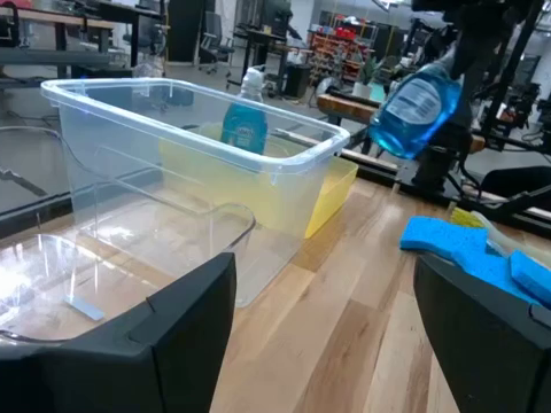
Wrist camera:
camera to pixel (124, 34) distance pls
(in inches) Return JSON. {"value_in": 132.4}
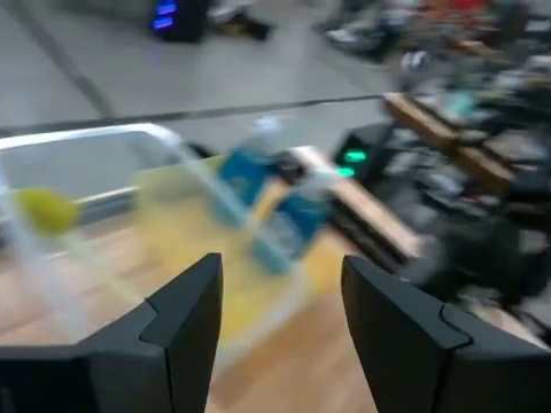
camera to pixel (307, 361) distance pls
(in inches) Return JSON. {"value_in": 17.9}
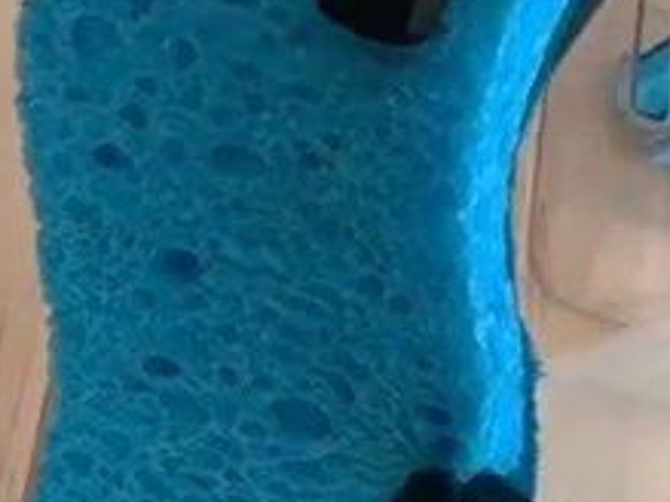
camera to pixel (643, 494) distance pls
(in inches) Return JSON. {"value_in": 15.2}
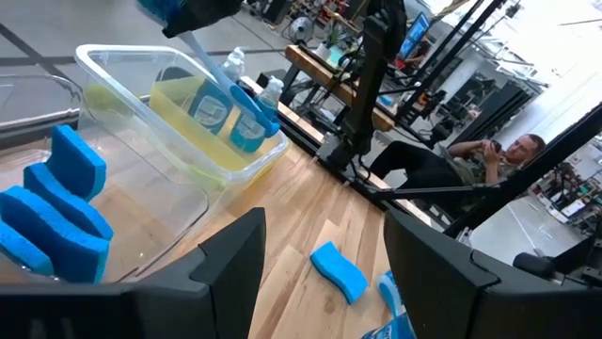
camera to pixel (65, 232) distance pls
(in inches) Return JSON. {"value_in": 11.0}
